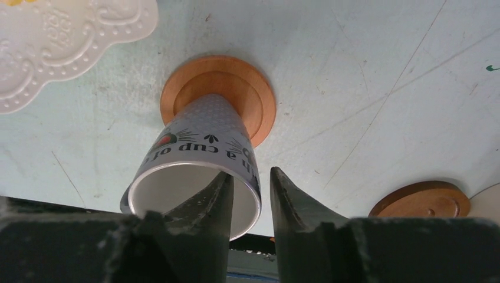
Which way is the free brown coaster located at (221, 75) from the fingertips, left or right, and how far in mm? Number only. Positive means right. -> -21
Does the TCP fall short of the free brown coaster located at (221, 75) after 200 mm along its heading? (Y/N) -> N
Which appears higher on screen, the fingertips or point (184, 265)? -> the fingertips
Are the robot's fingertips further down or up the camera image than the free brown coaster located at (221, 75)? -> down
